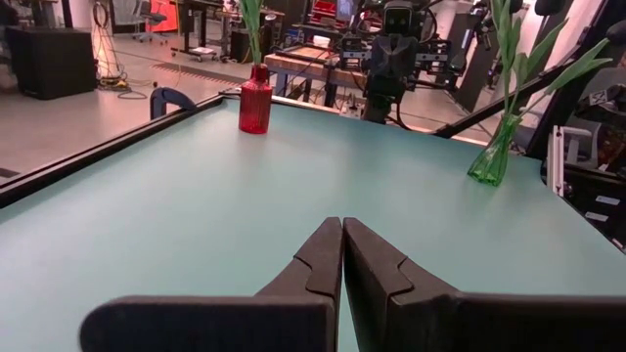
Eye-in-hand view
Input: Would the spot at (66, 89) be more than 200 cm from the camera in this shot?
Output: Yes
Input: Which of the spot at (155, 66) or the spot at (179, 186) is the shorter distance from the camera? Use a full sentence.
Output: Checking the spot at (155, 66) against the spot at (179, 186), the one with less depth is the spot at (179, 186).
Input: How far does the spot at (427, 239) sit from the spot at (343, 334) (centimetres)? Use a full sentence.
Output: The actual distance between the spot at (343, 334) and the spot at (427, 239) is close to 18.9 cm.
